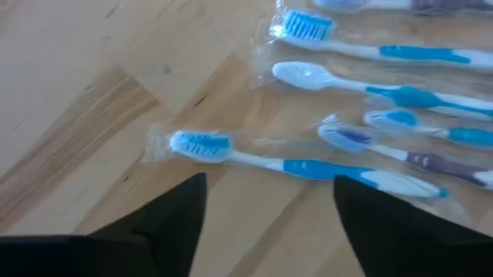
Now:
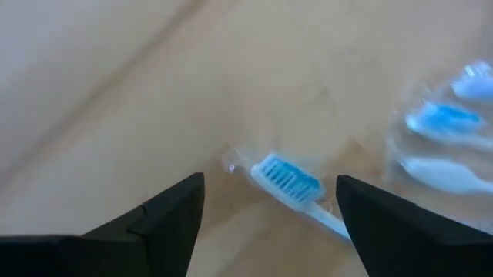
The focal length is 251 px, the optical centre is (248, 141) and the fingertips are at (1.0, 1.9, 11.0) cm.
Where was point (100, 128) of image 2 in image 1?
out of view
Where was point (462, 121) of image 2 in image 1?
[318, 26]
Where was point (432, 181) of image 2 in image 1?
[297, 83]
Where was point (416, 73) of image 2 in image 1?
out of view
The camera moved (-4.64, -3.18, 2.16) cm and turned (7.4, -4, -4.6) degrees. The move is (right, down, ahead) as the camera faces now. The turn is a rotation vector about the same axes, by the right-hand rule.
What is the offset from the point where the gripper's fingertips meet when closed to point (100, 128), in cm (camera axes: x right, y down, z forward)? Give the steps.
Match in image 1: out of view, so can't triangulate
Depth ≈ 11.4 cm
Right of the camera = (x − centre x) × depth ÷ focal length = (100 − 248) × 11.4 ÷ 251 = -6.7 cm
Down from the camera = (y − centre y) × depth ÷ focal length = (128 − 141) × 11.4 ÷ 251 = -0.6 cm
Offset = (right, down, depth) − fingertips = (-6.7, -0.6, 11.4) − (1.0, 1.9, 11.0) = (-7.7, -2.5, 0.4) cm
Would closing now pinch that exact spot? no
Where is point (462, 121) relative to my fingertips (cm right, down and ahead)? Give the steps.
Match in image 1: (318, 26)
Lens distortion: small
Corrected for the turn = (318, 26) rotated by (-7.4, 4, 4.6) degrees = (341, 67)
Parallax in x = 341 − 462 = -121 px
Pixels from centre = 341 − 248 = 93 px
Depth = (focal length × move right − pixels from centre × move ahead) ÷ parallax = (251 × (-4.64) − 93 × 2.16) ÷ (-121) = (-1164.64 − 200.88) ÷ (-121) = -1365.52 ÷ (-121) = 11.3 cm
Right of the camera ≈ 9.8 cm
Down from the camera ≈ -0.9 cm
Offset = (right, down, depth) − fingertips = (9.8, -0.9, 11.3) − (1.0, 1.9, 11.0) = (8.8, -2.8, 0.3) cm
Would closing now pinch that exact spot? no
